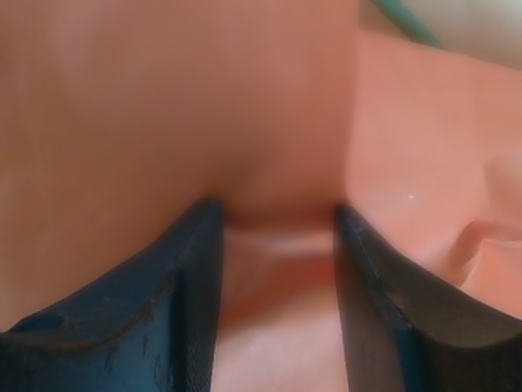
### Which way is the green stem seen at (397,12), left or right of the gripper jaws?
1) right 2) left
1)

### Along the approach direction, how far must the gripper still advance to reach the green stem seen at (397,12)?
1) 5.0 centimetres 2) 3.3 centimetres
1)

